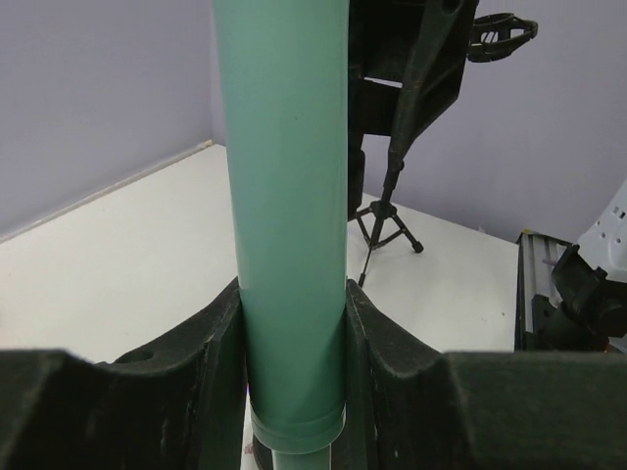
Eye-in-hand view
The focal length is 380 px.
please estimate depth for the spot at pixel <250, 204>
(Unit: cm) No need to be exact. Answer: Roughly 10 cm.
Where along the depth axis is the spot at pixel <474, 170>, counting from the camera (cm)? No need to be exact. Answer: 75 cm.
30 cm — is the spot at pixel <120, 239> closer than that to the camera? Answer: No.
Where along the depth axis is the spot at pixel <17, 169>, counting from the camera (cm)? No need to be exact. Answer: I'd estimate 55 cm.
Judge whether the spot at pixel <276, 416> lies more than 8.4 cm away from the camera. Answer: Yes.
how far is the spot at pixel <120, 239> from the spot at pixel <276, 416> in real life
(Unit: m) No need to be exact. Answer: It's about 0.56 m.
